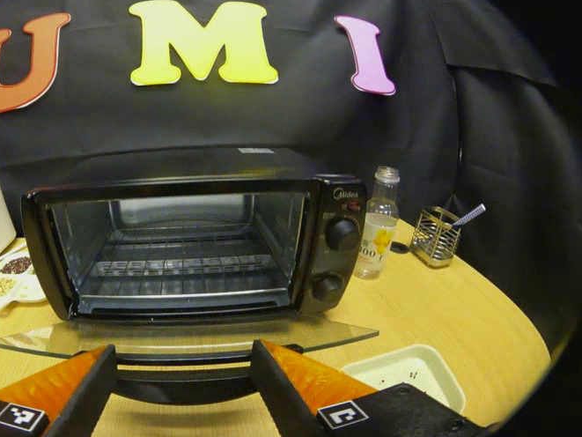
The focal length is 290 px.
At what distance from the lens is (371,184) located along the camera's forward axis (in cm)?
77.7

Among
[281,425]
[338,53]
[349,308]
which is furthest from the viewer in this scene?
[338,53]

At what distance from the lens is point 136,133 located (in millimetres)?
481

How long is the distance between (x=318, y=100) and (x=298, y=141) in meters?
0.132

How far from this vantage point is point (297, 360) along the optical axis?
12.2cm

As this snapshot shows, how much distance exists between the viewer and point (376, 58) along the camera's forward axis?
0.666 meters

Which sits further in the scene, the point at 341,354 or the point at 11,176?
the point at 11,176

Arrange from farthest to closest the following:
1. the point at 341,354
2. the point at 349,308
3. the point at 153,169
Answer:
1. the point at 349,308
2. the point at 341,354
3. the point at 153,169

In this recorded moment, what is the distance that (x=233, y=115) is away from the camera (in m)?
0.560

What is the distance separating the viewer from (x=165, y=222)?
1.371ft

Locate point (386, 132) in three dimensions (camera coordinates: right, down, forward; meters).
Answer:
(0.291, -0.269, 0.748)

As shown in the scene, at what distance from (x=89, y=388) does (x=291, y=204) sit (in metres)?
0.251

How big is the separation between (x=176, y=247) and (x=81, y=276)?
0.474 feet

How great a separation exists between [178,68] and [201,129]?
0.164 m

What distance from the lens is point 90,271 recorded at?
0.257 metres

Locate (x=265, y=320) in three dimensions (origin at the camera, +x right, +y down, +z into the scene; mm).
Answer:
(-22, 128, 297)

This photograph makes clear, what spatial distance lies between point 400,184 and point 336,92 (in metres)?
0.354

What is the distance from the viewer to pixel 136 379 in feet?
0.358

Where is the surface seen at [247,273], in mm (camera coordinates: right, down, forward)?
(-49, 74, 325)

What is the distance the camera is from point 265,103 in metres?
0.583

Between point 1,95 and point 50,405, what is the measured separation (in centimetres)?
68.8

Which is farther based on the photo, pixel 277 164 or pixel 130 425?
pixel 277 164

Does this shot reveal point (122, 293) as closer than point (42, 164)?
Yes
